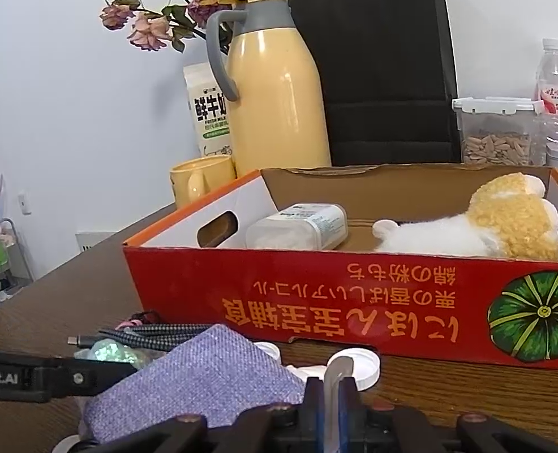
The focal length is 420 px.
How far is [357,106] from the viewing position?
632 mm

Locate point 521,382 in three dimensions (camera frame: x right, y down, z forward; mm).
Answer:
(134, 84, 194)

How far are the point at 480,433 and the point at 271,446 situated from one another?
0.149 ft

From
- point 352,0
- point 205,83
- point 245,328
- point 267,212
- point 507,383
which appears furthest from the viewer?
point 205,83

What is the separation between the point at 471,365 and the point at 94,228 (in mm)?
1311

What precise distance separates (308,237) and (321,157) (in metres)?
0.253

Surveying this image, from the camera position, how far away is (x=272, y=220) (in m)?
0.390

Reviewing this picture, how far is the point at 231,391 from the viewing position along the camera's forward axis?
7.47 inches

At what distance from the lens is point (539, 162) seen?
51.9 cm

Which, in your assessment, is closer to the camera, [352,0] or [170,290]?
[170,290]

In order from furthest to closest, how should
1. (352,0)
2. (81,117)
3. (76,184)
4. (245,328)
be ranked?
(76,184) → (81,117) → (352,0) → (245,328)

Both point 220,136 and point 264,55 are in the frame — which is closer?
point 264,55

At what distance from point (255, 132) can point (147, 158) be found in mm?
594

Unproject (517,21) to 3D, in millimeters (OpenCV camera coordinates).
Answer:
(366, -349, 544)

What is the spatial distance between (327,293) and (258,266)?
45 millimetres

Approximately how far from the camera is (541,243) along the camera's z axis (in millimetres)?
198

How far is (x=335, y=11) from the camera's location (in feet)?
1.976

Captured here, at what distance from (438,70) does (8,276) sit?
76.59 inches

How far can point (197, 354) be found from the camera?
206 mm

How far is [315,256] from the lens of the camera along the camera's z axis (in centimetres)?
23.5

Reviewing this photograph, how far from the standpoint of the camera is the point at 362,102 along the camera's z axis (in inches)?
24.69

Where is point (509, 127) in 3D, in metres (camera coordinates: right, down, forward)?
(0.304, -0.144, 0.499)

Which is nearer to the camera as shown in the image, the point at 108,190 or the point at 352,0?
the point at 352,0
